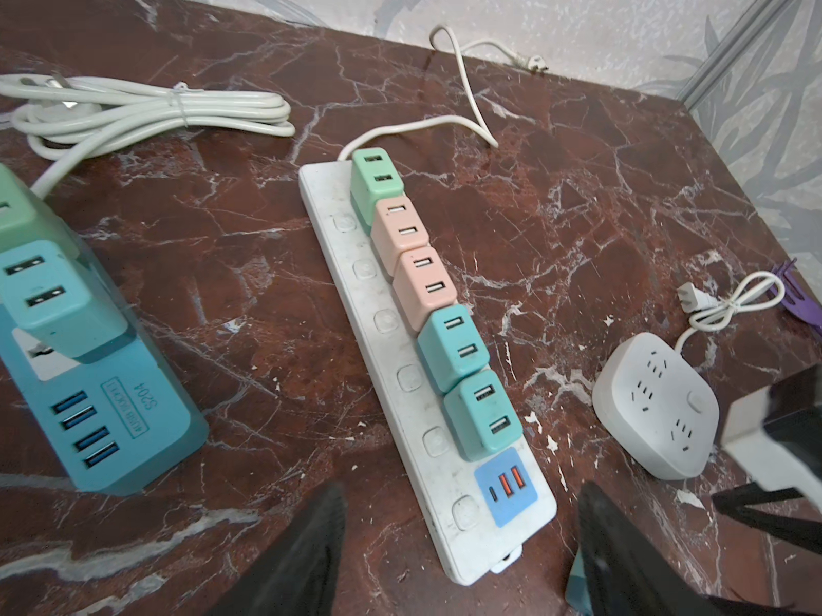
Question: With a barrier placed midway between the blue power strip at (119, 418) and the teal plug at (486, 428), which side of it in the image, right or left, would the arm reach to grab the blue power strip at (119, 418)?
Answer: left

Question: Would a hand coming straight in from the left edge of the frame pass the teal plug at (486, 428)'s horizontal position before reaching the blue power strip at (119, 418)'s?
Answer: no

